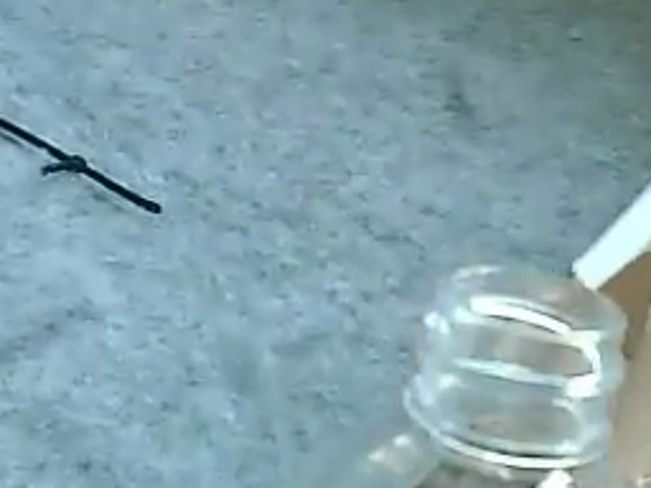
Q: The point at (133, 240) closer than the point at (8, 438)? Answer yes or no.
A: no
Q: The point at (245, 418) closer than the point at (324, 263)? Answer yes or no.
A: yes
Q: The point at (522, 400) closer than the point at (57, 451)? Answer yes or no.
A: yes
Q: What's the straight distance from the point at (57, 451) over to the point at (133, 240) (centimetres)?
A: 7.6 centimeters
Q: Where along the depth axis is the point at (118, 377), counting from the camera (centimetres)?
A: 29.7 centimeters
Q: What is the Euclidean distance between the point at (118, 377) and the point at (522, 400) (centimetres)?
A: 20.2 centimeters
